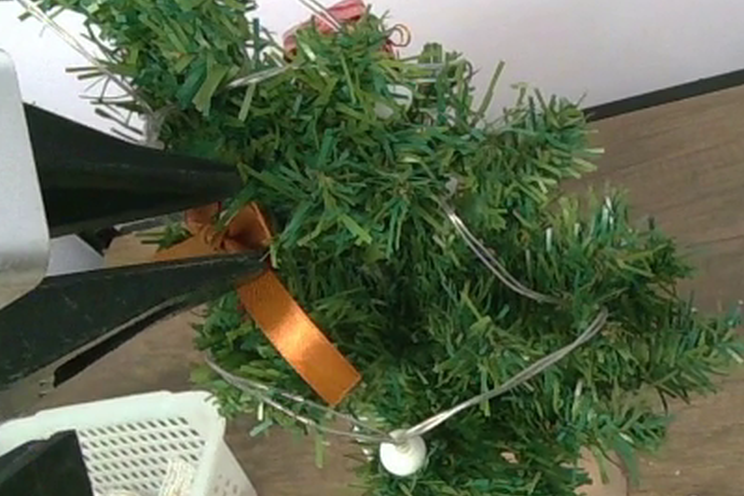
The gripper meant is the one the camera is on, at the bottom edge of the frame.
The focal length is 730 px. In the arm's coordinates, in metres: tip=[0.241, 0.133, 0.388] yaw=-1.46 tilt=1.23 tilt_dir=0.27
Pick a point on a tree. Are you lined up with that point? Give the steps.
Tree: at (373, 155)
Where the gripper would land if it went straight down: below the picture
Error right in the picture ~ -0.055 m
Error up in the picture ~ 0.136 m
Picture right, in the arm's axes = (cos(yaw), sin(yaw)) = (cos(-1.46), sin(-1.46)) = (0.111, -0.994)
Picture up, in the arm's axes = (-sin(yaw), cos(yaw)) = (0.994, 0.111)
Move = error right * picture right + error up * picture up = -0.055 * (0.111, -0.994) + 0.136 * (0.994, 0.111) = (0.129, 0.070) m
New position = tip + move = (0.241, 0.133) + (0.129, 0.070) = (0.370, 0.203) m
Distance to move = sqrt(0.129**2 + 0.070**2) = 0.147 m
Lined up (within 0.02 m)? 0.147 >= 0.02, so no
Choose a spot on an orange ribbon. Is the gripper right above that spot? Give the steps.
Orange ribbon: at (271, 304)
Where the gripper would land if it went straight down: below the picture
Error right in the picture ~ -0.091 m
Error up in the picture ~ 0.095 m
Picture right, in the arm's axes = (cos(yaw), sin(yaw)) = (cos(-1.46), sin(-1.46)) = (0.111, -0.994)
Picture up, in the arm's axes = (-sin(yaw), cos(yaw)) = (0.994, 0.111)
Move = error right * picture right + error up * picture up = -0.091 * (0.111, -0.994) + 0.095 * (0.994, 0.111) = (0.084, 0.101) m
New position = tip + move = (0.241, 0.133) + (0.084, 0.101) = (0.325, 0.234) m
Distance to move = sqrt(0.084**2 + 0.101**2) = 0.131 m
Lined up (within 0.02 m)? 0.131 >= 0.02, so no
